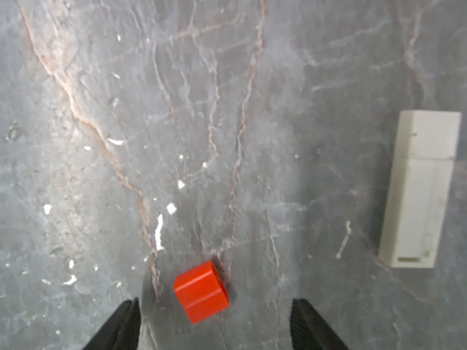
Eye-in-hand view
How wide does the hand have to open to take the red cap? (in cm) Reply in plain English.
=> Probably around 1.7 cm.
i need the depth for the white rectangular usb drive near (426, 146)
(in cm) Reply in plain English.
=> 9.2 cm.
What is the depth value of the red cap? (in cm) Reply in plain English.
=> 9.6 cm, roughly.
what length is the white rectangular usb drive near (426, 146)
(in cm) Reply in plain English.
=> 5.5 cm end to end.
